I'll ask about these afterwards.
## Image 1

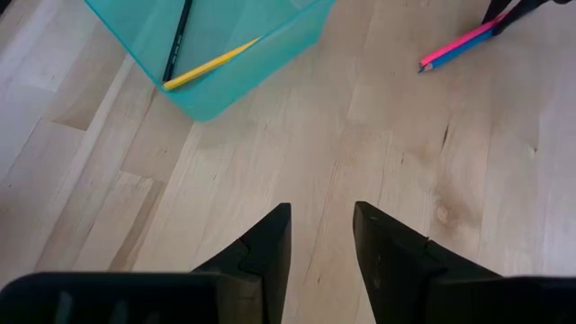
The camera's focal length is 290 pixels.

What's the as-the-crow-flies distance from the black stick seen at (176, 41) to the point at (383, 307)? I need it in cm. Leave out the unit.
31.9
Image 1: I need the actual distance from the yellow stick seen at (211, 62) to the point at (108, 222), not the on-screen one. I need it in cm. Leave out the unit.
18.0
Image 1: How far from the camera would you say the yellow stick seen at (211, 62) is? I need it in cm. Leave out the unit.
29.7
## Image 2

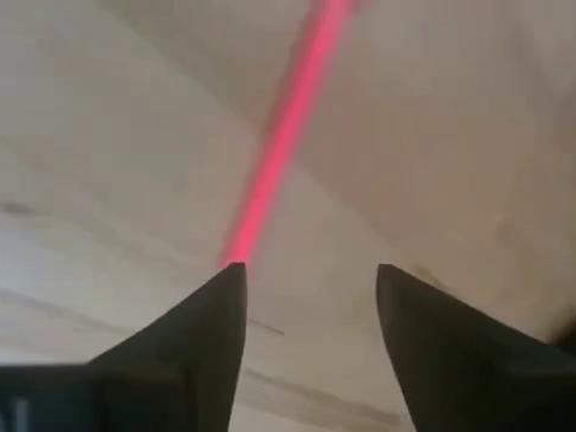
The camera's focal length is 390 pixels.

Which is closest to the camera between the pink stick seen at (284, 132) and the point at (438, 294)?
point at (438, 294)
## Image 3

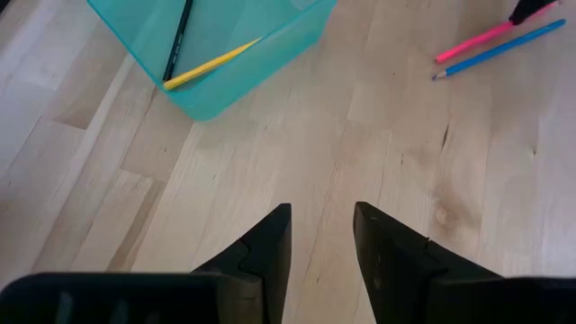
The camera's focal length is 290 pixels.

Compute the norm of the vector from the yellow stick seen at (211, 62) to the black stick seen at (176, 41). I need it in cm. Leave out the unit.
4.8
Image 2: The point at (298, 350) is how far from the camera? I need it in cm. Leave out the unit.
20.1
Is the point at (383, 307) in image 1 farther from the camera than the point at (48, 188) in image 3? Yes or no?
no
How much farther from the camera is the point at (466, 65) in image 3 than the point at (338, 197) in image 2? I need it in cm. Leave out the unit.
15.4
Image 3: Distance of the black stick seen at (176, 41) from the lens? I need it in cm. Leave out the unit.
30.6
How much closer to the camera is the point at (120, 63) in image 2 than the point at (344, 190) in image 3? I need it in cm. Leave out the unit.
16.5
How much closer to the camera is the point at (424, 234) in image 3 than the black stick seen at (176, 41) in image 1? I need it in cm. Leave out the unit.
4.4
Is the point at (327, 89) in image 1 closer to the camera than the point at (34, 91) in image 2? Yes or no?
no
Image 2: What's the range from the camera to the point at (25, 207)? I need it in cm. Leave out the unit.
11.5
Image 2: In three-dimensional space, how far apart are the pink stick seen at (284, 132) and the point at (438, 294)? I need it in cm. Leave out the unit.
7.5
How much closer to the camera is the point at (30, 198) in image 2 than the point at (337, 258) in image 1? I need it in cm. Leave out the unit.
13.9
